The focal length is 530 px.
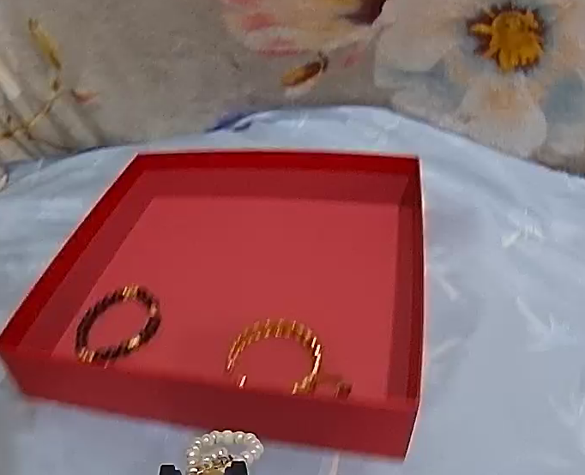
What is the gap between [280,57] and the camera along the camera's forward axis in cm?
50.2

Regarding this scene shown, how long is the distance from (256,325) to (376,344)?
0.256 ft

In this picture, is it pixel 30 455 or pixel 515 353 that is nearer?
pixel 30 455

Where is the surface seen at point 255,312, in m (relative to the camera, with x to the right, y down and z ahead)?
(-0.025, 0.051, 0.356)

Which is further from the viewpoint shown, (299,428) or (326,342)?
(326,342)

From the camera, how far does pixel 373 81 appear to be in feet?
1.622

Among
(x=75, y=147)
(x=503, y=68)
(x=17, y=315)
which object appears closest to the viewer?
(x=17, y=315)

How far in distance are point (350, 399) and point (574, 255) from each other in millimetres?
253

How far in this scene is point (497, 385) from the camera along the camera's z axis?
0.302 meters

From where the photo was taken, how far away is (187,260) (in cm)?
40.9

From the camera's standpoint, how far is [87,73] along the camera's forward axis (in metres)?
0.557

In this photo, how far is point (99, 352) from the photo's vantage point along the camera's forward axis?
32.7cm

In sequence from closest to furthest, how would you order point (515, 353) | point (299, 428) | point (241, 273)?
point (299, 428), point (515, 353), point (241, 273)

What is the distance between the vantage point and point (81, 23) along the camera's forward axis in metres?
0.517

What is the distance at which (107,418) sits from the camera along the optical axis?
28.6cm

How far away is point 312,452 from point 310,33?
0.370 metres

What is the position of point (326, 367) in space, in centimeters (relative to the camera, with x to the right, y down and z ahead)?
(2.1, 7.7, 31.3)

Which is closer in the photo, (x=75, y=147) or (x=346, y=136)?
(x=346, y=136)

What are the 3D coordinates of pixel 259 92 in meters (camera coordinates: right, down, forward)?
(-0.030, -0.152, 0.538)

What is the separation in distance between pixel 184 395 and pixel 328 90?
13.95 inches

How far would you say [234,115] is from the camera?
56.6 centimetres

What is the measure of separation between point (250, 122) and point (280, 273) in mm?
222

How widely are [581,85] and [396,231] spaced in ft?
0.754
